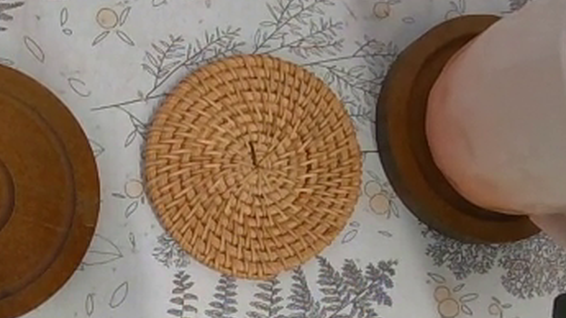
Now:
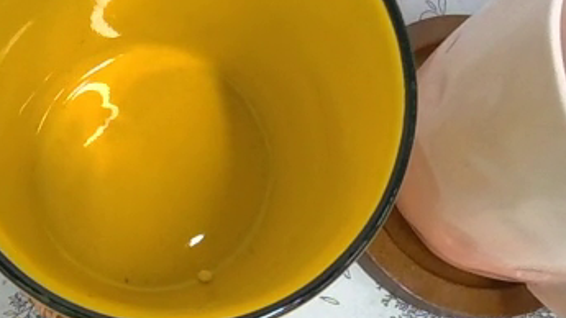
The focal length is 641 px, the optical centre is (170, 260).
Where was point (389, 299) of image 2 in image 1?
[427, 231]
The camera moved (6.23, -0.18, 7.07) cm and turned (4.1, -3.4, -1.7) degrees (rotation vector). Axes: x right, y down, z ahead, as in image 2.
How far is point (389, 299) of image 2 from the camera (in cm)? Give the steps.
Match in image 1: (427, 231)
Lens distortion: small
Without the rotation = (427, 231) rotated by (-4.1, 3.4, 1.7) degrees = (472, 285)
Shift in x = 472 − 389 = 83 px
Pixels from centre = 472 − 170 = 302 px
Depth = (focal length × move right − pixels from centre × move ahead) ÷ shift = (641 × 6.23 − 302 × 7.07) ÷ 83 = (3993.43 − 2135.14) ÷ 83 = 1858.29 ÷ 83 = 22.4 cm
